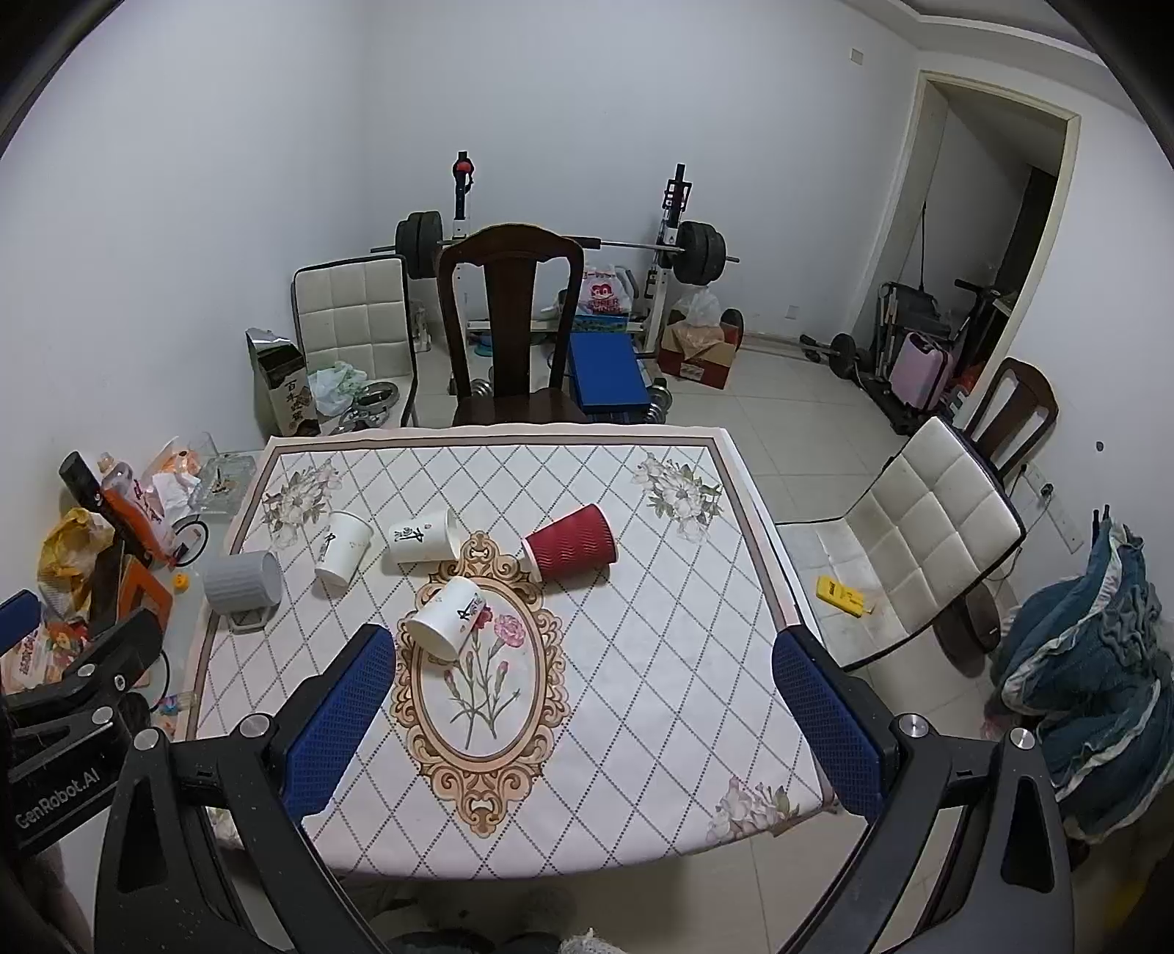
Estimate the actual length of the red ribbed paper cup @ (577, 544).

Judging from the image, the red ribbed paper cup @ (577, 544) is about 4.4 inches long.

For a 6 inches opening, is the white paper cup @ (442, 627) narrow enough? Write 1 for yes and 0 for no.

1

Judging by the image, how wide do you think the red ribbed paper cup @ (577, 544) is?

From the image, the width of the red ribbed paper cup @ (577, 544) is estimated at 2.9 inches.

